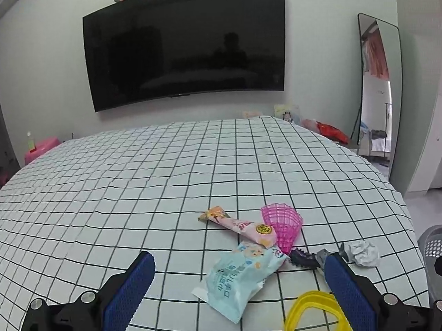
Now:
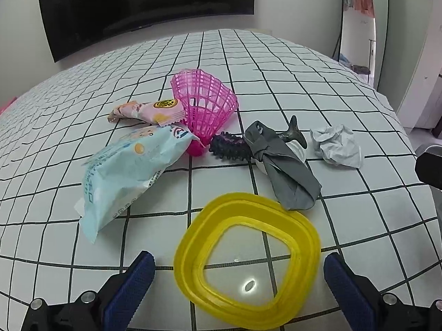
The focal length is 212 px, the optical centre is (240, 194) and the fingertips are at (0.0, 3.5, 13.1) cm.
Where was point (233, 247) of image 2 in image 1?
[309, 318]
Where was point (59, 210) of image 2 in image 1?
[173, 292]
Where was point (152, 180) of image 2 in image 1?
[263, 282]
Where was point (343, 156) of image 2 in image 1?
[368, 262]
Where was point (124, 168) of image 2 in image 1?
[249, 277]
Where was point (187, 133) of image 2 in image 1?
[283, 255]
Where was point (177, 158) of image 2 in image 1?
[276, 269]
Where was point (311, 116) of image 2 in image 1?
[347, 227]
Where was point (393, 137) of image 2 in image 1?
[402, 236]
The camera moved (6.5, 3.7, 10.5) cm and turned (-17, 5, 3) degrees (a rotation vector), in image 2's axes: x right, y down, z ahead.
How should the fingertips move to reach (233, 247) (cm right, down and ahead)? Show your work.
Match in image 1: (309, 318)
Lens distortion: too large to triangulate
Depth ≈ 12.5 cm
Right of the camera = (x - centre x) · depth / focal length = (233 - 240) · 12.5 / 212 = -0.4 cm
Down from the camera = (y - centre y) · depth / focal length = (247 - 194) · 12.5 / 212 = 3.1 cm
From the fingertips = (right, down, depth) - fingertips = (-0.4, 3.1, 12.5) - (0.0, 3.5, 13.1) = (-0.4, -0.4, -0.6) cm
Would closing now pinch that exact spot? yes
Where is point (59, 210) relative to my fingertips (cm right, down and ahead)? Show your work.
Match in image 1: (173, 292)
Lens distortion: too large to triangulate
Depth ≈ 13.7 cm
Right of the camera ≈ -16.0 cm
Down from the camera ≈ 1.5 cm
From the fingertips = (right, down, depth) - fingertips = (-16.0, 1.5, 13.7) - (0.0, 3.5, 13.1) = (-16.0, -2.0, 0.6) cm
Would closing now pinch that exact spot? no
